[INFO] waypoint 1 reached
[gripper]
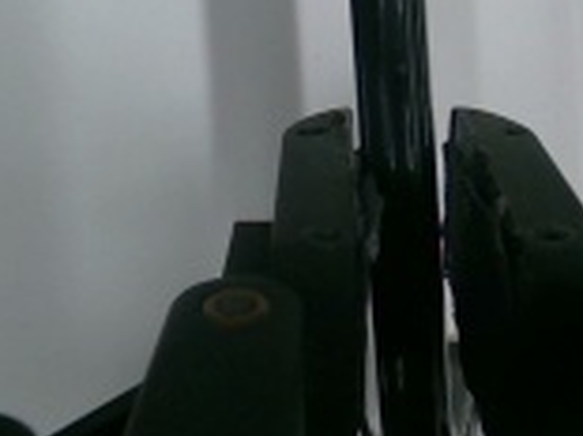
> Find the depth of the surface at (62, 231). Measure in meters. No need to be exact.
0.17 meters
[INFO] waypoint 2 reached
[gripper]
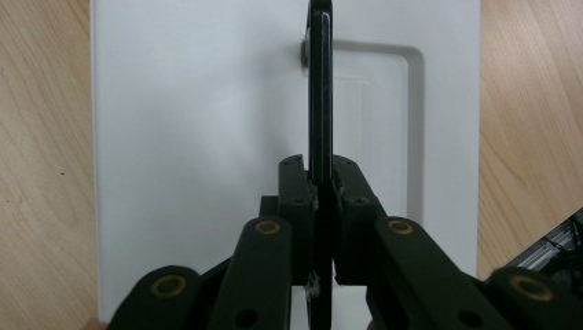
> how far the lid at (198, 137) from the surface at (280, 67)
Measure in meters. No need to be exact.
0.05 meters
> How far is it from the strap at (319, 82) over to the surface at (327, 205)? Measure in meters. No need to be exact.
0.04 meters
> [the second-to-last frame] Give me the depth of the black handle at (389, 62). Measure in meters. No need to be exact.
0.09 meters
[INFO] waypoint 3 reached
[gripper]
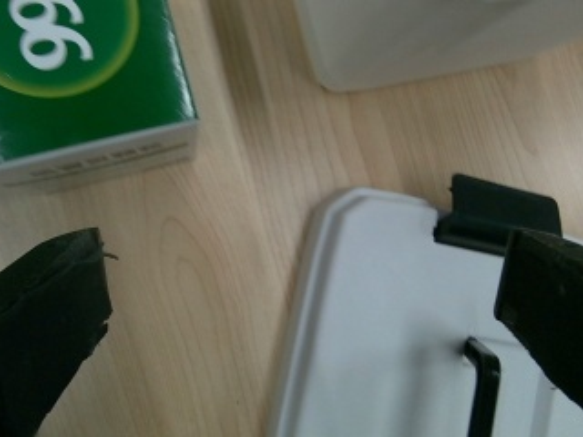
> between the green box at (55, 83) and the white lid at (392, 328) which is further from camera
the white lid
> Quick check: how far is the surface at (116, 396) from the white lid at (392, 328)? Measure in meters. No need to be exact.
0.14 meters
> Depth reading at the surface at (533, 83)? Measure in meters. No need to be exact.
0.25 meters
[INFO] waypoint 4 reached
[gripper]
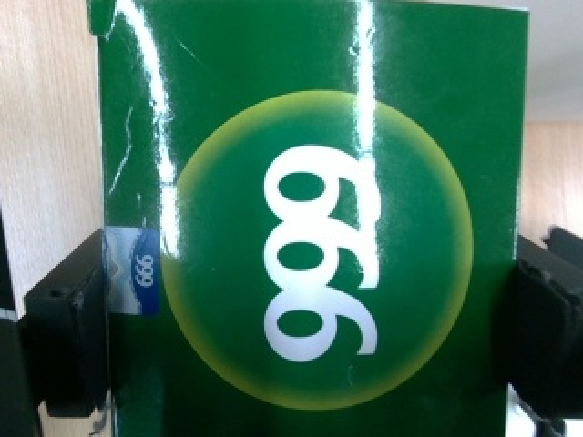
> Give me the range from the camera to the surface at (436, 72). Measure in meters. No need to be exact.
0.06 meters
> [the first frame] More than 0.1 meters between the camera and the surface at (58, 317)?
yes
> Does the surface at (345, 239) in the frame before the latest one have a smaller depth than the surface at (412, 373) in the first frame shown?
no
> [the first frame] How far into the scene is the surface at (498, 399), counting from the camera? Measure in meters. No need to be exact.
0.08 meters
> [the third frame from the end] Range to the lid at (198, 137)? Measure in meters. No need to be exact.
0.15 meters
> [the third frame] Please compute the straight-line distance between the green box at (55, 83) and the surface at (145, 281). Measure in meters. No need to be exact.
0.11 meters
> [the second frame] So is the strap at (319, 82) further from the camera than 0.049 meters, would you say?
yes
